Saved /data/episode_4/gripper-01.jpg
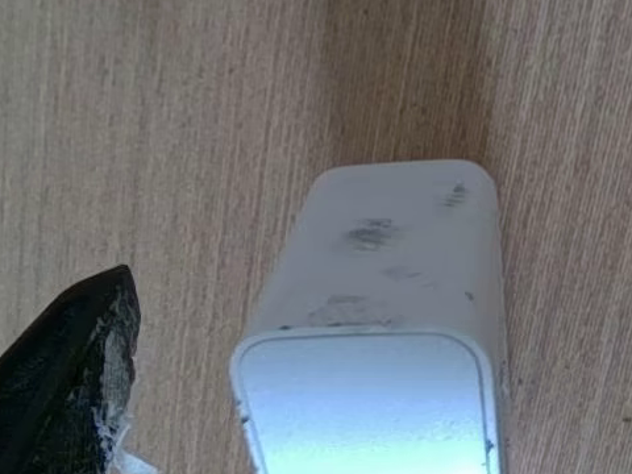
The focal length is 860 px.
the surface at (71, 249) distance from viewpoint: 19 cm
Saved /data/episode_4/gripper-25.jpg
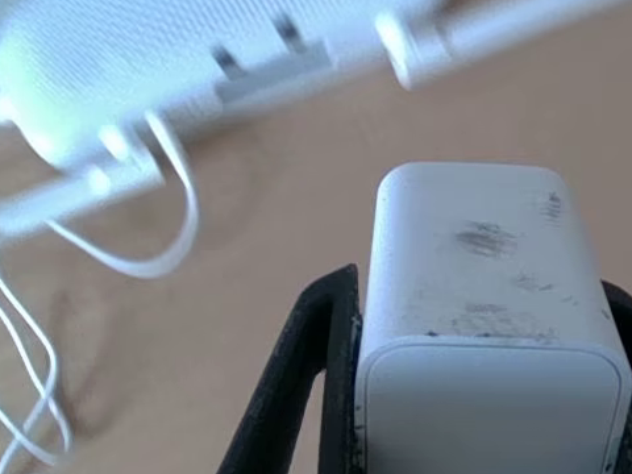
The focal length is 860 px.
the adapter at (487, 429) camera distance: 9 cm
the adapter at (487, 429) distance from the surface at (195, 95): 32 cm
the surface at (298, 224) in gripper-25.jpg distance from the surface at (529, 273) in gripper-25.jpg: 30 cm
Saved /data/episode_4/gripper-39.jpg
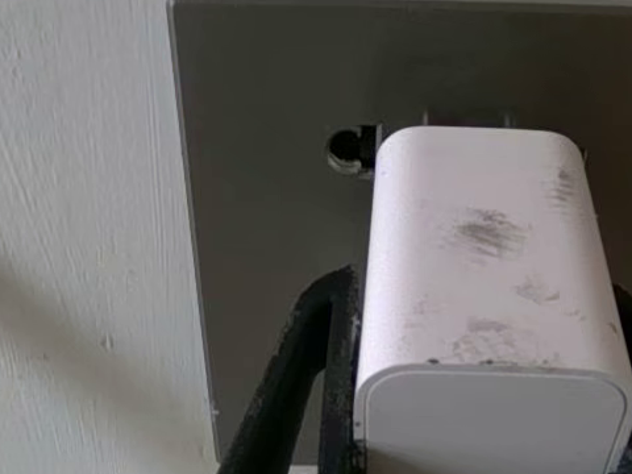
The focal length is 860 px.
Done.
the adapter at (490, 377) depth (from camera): 9 cm
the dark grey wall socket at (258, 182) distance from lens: 14 cm
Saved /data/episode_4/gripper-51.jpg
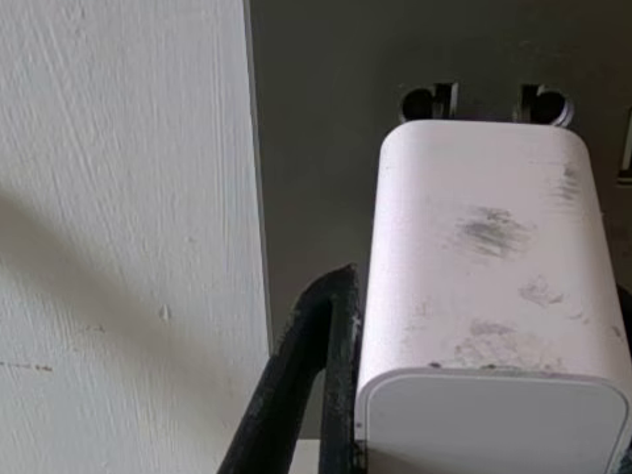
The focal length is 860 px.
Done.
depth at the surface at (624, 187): 14 cm
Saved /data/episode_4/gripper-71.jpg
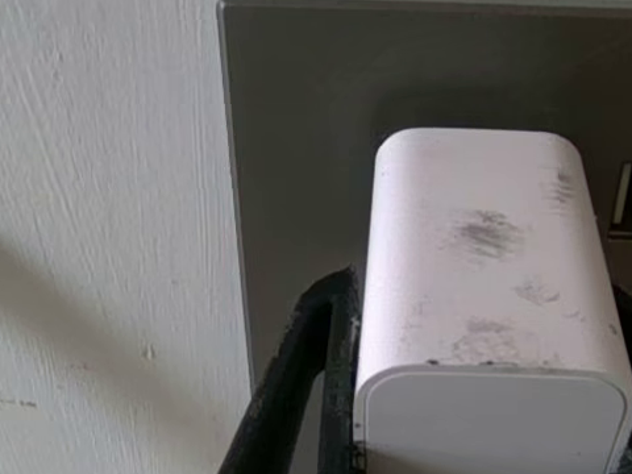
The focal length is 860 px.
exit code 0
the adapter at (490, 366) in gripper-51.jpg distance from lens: 9 cm
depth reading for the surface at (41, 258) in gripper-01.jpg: 19 cm
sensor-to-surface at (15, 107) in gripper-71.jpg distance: 14 cm
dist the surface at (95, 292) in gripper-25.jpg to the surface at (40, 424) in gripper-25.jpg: 6 cm
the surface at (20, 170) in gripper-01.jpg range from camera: 18 cm
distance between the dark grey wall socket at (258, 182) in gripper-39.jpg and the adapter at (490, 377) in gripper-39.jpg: 6 cm
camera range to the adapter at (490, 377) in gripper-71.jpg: 9 cm
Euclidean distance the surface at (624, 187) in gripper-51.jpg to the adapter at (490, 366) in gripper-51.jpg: 6 cm
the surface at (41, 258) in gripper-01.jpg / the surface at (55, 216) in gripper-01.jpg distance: 1 cm
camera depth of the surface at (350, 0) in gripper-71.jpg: 12 cm
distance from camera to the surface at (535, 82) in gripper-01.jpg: 16 cm
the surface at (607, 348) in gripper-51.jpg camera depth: 9 cm
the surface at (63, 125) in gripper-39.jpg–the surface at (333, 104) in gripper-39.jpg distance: 5 cm
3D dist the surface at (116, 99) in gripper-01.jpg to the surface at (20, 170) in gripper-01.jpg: 3 cm
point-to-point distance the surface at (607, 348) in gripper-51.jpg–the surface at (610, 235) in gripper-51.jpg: 5 cm
